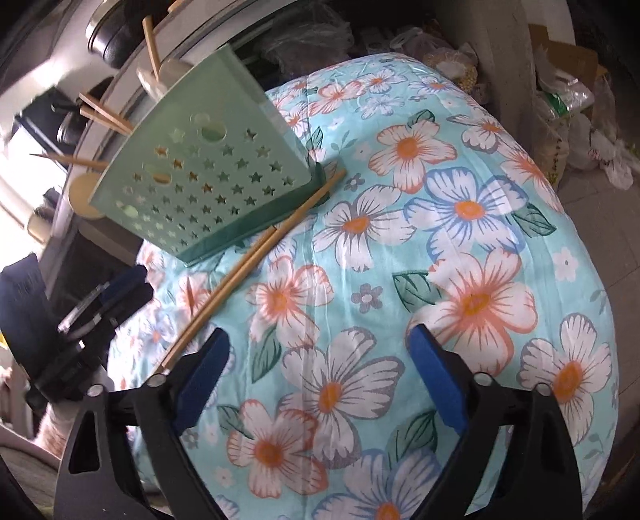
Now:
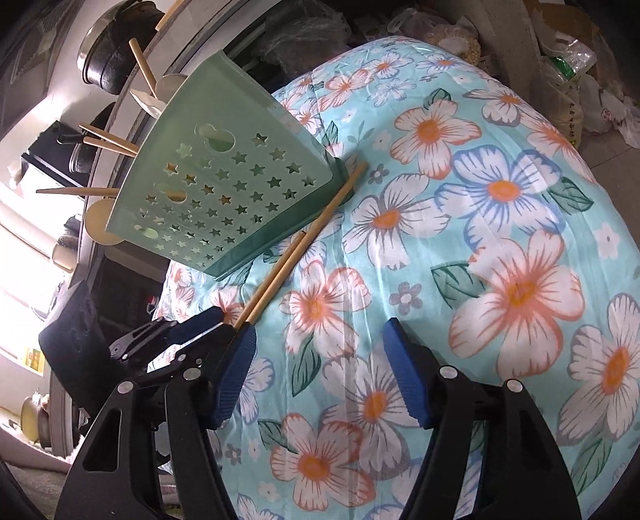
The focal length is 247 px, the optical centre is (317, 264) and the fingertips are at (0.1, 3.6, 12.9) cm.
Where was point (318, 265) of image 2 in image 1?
[287, 260]
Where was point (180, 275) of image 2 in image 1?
[152, 257]
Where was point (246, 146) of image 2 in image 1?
[235, 139]
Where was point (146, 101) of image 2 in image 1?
[150, 82]
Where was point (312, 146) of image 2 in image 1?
[296, 148]
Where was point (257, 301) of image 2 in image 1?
[223, 287]
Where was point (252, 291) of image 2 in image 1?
[219, 279]
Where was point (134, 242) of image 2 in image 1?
[114, 219]
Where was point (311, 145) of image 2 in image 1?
[295, 146]
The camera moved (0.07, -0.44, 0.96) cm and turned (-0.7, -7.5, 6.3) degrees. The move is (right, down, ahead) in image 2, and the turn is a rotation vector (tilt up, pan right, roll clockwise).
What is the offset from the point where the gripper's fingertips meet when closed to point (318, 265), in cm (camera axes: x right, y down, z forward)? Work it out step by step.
Same point in image 1: (287, 260)
Lens distortion: small
With the camera's turn undone = (287, 260) rotated by (0.7, 7.5, -6.3) degrees = (319, 259)
Parallax in y = 259 - 265 = -6 px, too small to triangulate
Depth by eye ≈ 17.1 cm
Right of the camera = (x - centre x) * depth / focal length = (318 - 317) * 17.1 / 247 = 0.1 cm
Down from the camera = (y - centre y) * depth / focal length = (265 - 264) * 17.1 / 247 = 0.1 cm
From the fingertips = (right, down, depth) - fingertips = (0.1, 0.1, 17.1) - (0.1, 3.6, 12.9) = (0.0, -3.5, 4.2) cm
Would closing now pinch that exact spot? no
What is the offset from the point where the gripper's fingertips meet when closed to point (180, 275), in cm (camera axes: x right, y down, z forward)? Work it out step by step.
Same point in image 1: (152, 257)
Lens distortion: too large to triangulate
Depth by eye ≈ 30.6 cm
Right of the camera ≈ -19.0 cm
Down from the camera ≈ 1.5 cm
From the fingertips = (right, down, depth) - fingertips = (-19.0, 1.5, 30.6) - (0.1, 3.6, 12.9) = (-19.1, -2.1, 17.7) cm
Would closing now pinch that exact spot? no
